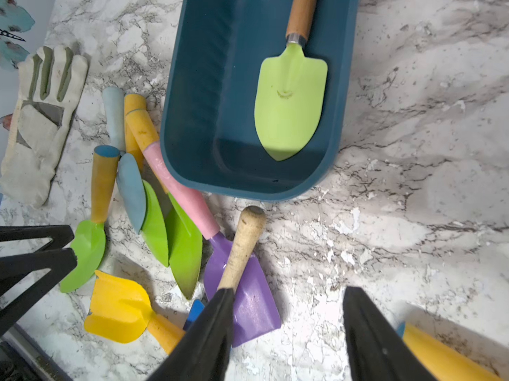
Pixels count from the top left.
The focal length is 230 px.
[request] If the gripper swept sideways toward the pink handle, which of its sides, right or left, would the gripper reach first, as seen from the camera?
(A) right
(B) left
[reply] (A) right
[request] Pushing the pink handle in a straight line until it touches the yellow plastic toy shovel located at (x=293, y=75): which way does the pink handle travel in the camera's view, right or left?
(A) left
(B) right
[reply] (B) right
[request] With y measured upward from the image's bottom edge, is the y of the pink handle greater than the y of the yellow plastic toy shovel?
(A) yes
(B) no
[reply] (B) no
